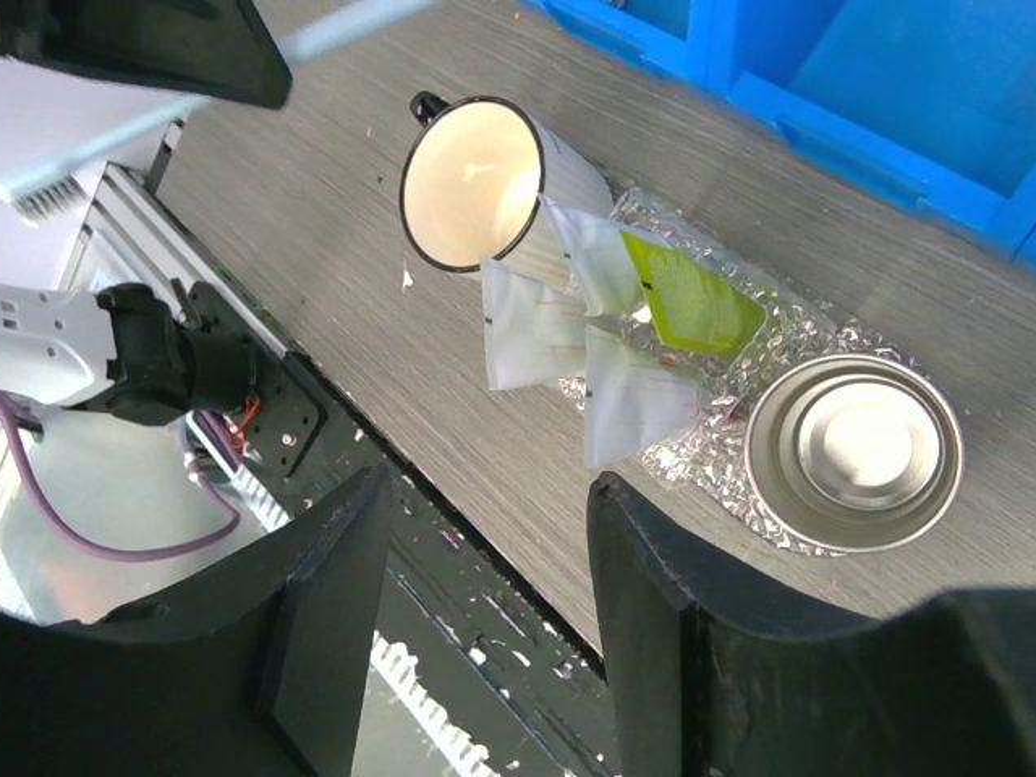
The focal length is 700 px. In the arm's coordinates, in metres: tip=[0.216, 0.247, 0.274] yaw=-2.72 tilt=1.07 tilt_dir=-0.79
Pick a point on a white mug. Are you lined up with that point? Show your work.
White mug: pixel (489, 161)
Spot straight below the gripper: (752, 468)
Offset right in the image ≈ -0.113 m
Offset up in the image ≈ 0.165 m
Image right, in the arm's axes = (cos(yaw), sin(yaw)) = (cos(-2.72), sin(-2.72)) = (-0.912, -0.409)
Image up, in the arm's axes = (-sin(yaw), cos(yaw)) = (0.409, -0.912)
Move = offset right × image right + offset up × image up = -0.113 × (-0.912, -0.409) + 0.165 × (0.409, -0.912) = (0.171, -0.104) m
Goal = tip + move = (0.216, 0.247) + (0.171, -0.104) = (0.387, 0.143) m
Length of the move = √(0.171² + (-0.104)²) = 0.200 m
Lined up (within 0.02 m)? 0.200 ≥ 0.02, so no
